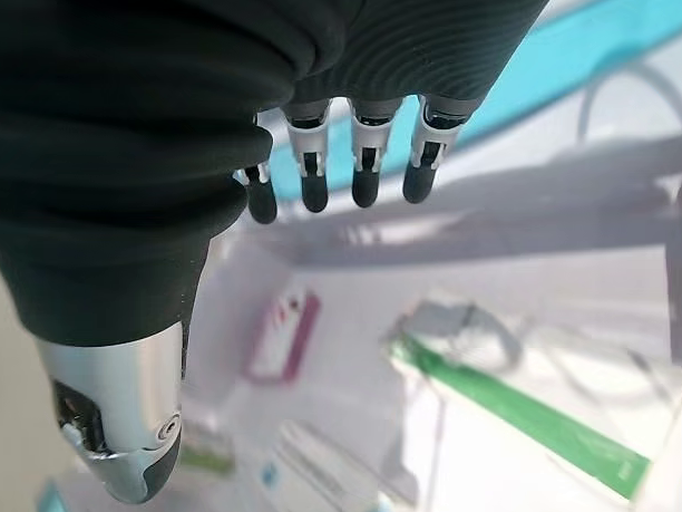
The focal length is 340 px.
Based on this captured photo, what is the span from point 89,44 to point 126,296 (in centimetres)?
3.7

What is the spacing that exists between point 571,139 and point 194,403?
42.1 cm

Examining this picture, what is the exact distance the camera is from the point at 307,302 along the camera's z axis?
0.389 meters

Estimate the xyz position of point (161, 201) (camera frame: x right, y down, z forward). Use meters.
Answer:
(-0.029, -0.009, 0.054)

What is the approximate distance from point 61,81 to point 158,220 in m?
0.021

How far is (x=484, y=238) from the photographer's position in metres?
0.307

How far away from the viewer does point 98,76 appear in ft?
0.139

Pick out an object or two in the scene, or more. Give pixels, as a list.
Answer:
- green-striped box (522, 422)
- pink box (284, 332)

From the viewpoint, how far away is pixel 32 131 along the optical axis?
0.139ft

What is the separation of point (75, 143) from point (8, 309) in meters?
0.651

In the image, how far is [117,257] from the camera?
0.174 ft

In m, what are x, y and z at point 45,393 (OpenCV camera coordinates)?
(-0.469, 0.218, 0.532)

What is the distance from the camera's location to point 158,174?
0.051m

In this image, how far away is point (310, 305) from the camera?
0.385 m

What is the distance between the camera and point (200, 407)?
380 millimetres
